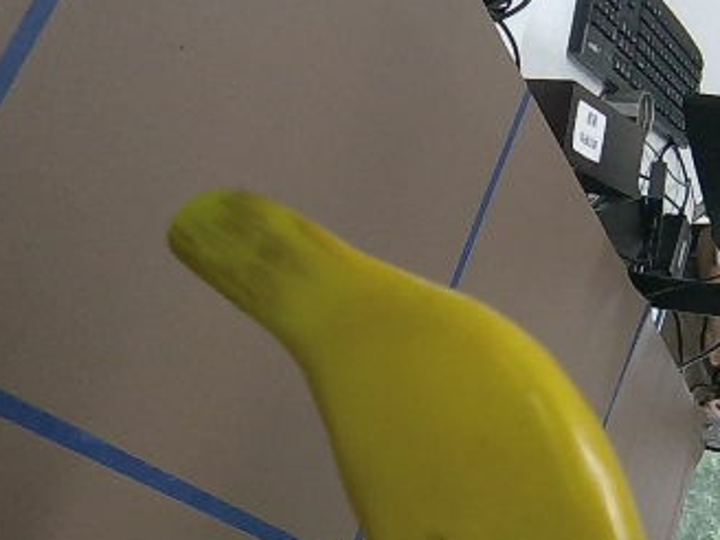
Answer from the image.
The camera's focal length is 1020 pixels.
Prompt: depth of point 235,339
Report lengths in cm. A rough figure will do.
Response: approximately 56 cm

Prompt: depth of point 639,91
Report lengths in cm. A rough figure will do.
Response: approximately 123 cm

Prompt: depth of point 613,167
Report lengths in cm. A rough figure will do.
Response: approximately 110 cm

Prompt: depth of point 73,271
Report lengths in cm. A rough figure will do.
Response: approximately 46 cm

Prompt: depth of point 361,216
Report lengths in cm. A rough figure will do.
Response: approximately 64 cm

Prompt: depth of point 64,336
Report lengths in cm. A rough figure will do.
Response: approximately 46 cm

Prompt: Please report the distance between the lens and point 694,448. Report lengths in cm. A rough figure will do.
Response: approximately 139 cm

